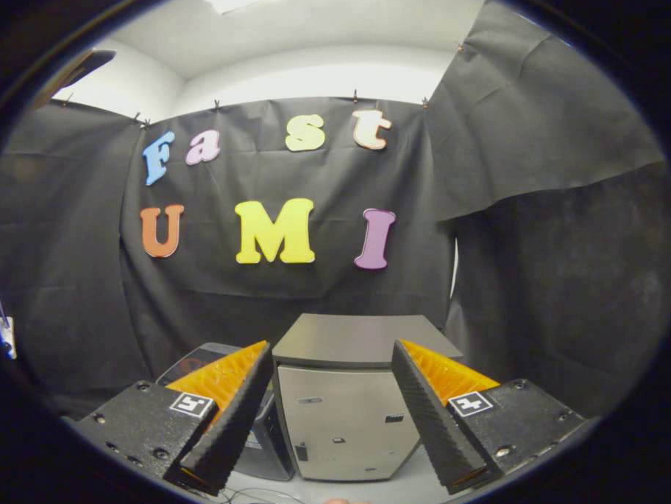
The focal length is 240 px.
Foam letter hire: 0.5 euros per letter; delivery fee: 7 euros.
Q: Is the gap between the camera and the point at <211, 322> smaller than 300 centimetres? Answer yes or no.
A: Yes
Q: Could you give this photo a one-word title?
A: Gripper
Q: I'd like the distance from the camera to the point at pixel <344, 419>.
A: Approximately 29.8 centimetres
Q: Under 50 centimetres from the camera, the point at <323, 148>? Answer yes or no.
A: No
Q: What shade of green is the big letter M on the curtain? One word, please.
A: Yellow
Q: Estimate the distance that separates the point at <294, 247> and the point at pixel <344, 419>.
A: Approximately 83.1 centimetres
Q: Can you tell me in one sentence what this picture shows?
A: A fisheye view past two black and orange gripper jaws shows a grey cabinet-like box in front of black cloth decorated with colourful letters.
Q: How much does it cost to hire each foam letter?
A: 0.5 euros
